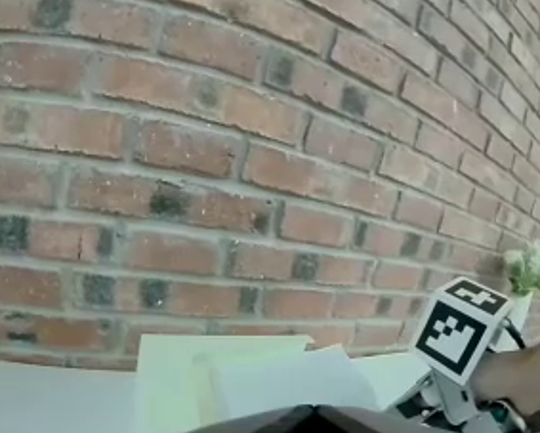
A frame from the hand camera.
In the actual world, pixel 537,380 is how far from pixel 302,235? I need it in inches. Reply in plain English. -> The direct distance between pixel 537,380 and pixel 302,235 works out to 12.5 inches.
In the actual world, pixel 510,170 is how far from pixel 210,348? I need it in inches. Reply in plain English. -> The direct distance between pixel 510,170 and pixel 210,348 works out to 27.6 inches.
In the actual world, pixel 418,54 is how far from pixel 229,79? I need it in inches. Reply in plain English. -> The direct distance between pixel 418,54 and pixel 229,79 works out to 11.5 inches.
am i right that pixel 229,79 is further from camera than pixel 510,170 -> no
